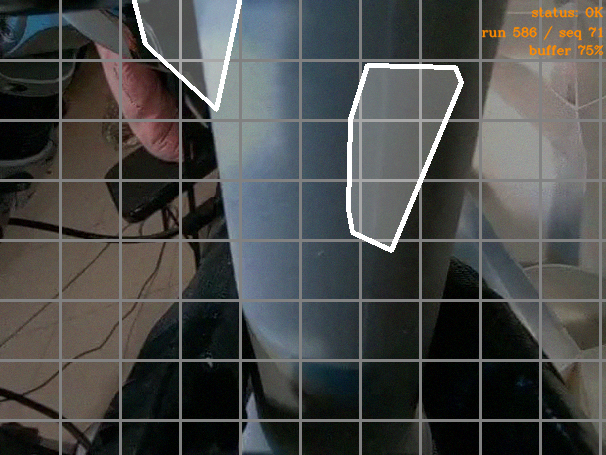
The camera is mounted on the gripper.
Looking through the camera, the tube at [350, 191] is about 49 mm away.
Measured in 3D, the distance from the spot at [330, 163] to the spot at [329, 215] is 8 mm.
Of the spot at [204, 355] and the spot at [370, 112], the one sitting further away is the spot at [204, 355].
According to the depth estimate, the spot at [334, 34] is 40 mm from the camera.
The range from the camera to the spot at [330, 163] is 47 mm.
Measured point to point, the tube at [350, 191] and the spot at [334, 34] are 18 mm apart.
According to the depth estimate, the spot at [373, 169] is 48 mm from the camera.
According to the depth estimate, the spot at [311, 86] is 43 mm from the camera.
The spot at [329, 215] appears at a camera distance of 51 mm.
